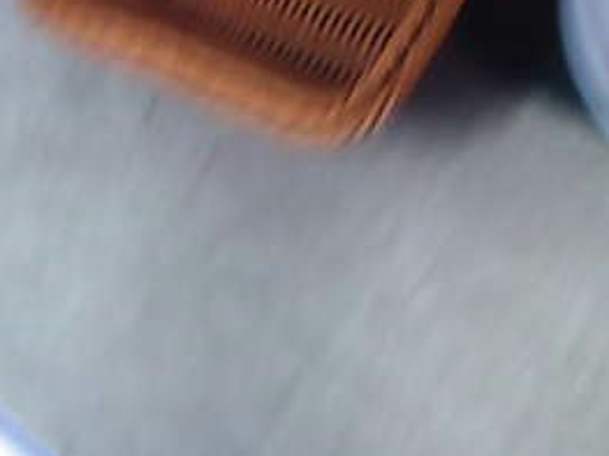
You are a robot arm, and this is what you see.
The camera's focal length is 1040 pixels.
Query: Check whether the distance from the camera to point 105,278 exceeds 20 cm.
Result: Yes
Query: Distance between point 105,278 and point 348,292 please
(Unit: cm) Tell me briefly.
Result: roughly 11.5 cm
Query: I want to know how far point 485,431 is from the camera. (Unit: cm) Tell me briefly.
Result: 35.8 cm.
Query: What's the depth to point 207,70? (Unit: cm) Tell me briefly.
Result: It's about 37.7 cm away.
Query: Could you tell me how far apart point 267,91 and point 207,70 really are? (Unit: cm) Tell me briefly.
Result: I'd say 2.8 cm.
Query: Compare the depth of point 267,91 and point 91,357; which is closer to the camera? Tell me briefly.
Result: Point 267,91, it seems.
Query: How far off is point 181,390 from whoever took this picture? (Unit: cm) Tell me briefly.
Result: It's about 42.0 cm away.
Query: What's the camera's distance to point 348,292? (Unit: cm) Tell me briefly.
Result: Maybe 39.9 cm.
